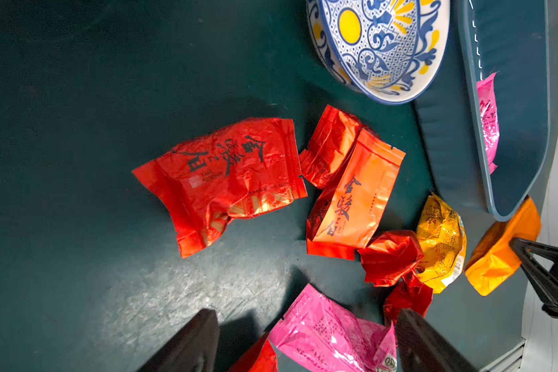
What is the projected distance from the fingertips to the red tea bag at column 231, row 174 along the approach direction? 2.3 inches
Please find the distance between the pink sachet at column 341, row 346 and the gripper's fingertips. 4.2 inches
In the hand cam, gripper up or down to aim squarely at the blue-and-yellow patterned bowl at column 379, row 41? up
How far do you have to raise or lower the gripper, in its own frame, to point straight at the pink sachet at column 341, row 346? down 3.6 inches
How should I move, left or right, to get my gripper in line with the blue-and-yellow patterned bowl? right
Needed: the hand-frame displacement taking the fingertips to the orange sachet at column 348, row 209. right 1.2 inches, up 0.1 inches and forward 3.5 inches
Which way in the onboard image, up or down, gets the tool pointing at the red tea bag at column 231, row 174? up
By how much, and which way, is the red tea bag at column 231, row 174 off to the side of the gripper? left 1.7 inches
